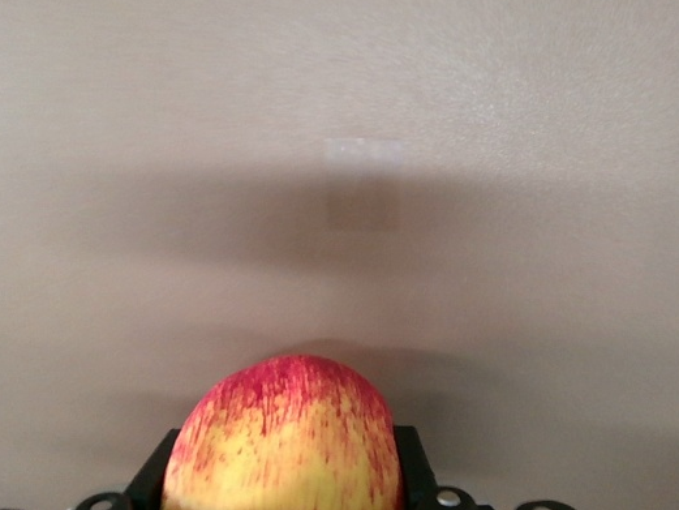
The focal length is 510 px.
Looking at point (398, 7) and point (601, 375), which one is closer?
point (398, 7)

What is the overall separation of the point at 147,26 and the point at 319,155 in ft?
0.22

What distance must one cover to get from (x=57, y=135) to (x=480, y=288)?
148mm

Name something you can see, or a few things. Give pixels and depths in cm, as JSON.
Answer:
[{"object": "red-and-yellow apple", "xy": [280, 463], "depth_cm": 11.6}, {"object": "brown worktop", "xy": [321, 97], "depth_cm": 15.7}]

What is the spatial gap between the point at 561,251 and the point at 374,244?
0.195 ft

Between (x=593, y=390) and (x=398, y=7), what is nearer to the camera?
(x=398, y=7)

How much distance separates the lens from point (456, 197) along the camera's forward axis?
0.528 ft

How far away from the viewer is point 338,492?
114 millimetres

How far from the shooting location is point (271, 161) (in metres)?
0.16

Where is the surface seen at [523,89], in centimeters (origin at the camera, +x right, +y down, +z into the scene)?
(5.5, -5.0, 15.3)

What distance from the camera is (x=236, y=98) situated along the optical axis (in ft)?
0.52

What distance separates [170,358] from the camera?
0.18 m

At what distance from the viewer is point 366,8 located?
0.15 metres

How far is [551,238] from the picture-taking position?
162 mm

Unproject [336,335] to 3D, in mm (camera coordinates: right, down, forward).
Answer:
(-1, 28, 173)

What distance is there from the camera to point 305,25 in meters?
0.15

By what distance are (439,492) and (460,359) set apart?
0.206 feet
